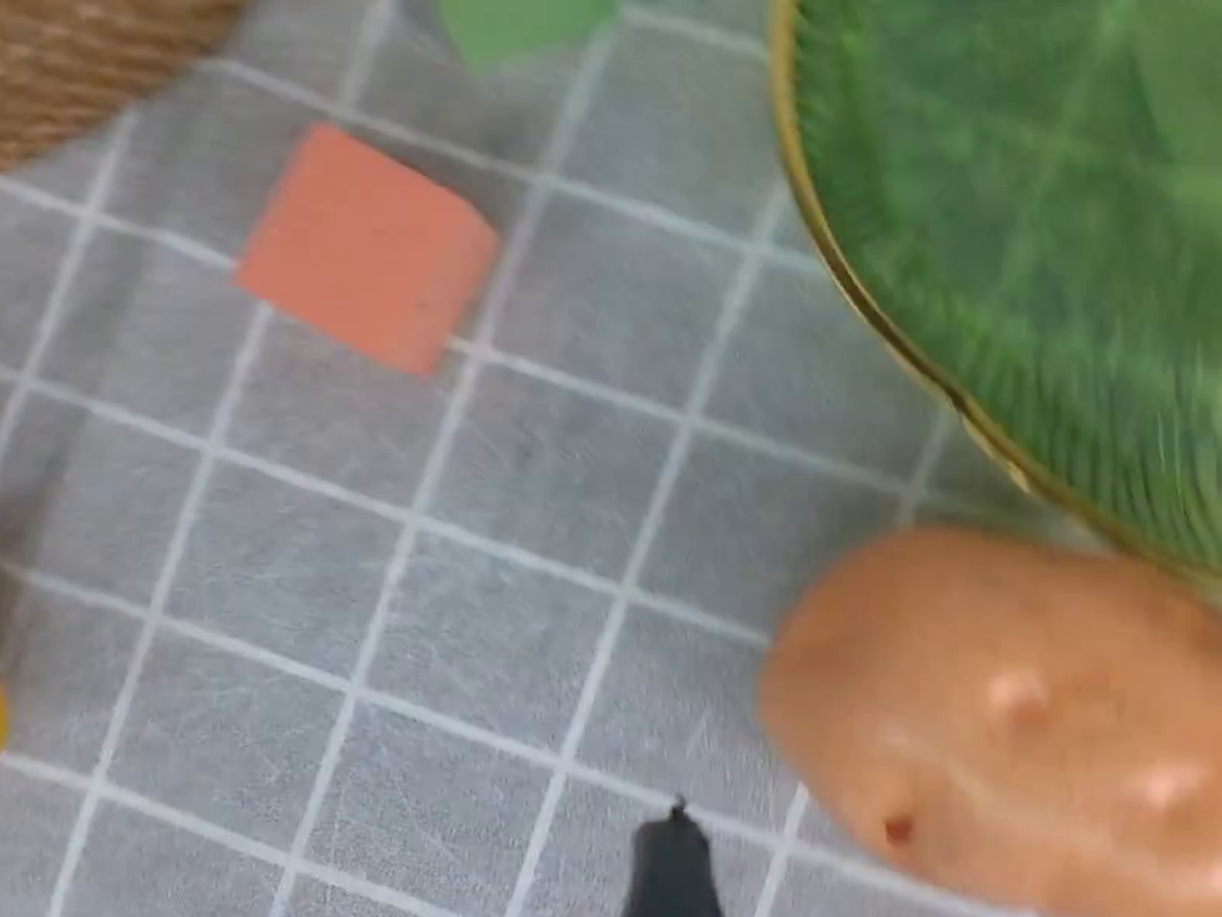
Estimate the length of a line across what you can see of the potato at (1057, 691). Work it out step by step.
Physical size ≈ 6.0 cm
Endpoints: (1000, 903), (1094, 556)
Size in pixels = sqrt((1094 - 1000)^2 + (903 - 556)^2) = 360 px
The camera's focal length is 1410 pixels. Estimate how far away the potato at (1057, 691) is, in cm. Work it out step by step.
Depth = focal length * physical size / size in pixels = 1410 * 6.0 / 360 = 23.5 cm
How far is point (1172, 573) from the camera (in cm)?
24.6
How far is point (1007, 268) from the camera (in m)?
0.289
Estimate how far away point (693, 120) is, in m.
0.304
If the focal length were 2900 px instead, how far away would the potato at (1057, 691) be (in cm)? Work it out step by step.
Depth = focal length * physical size / size in pixels = 2900 * 6.0 / 360 = 48.3 cm
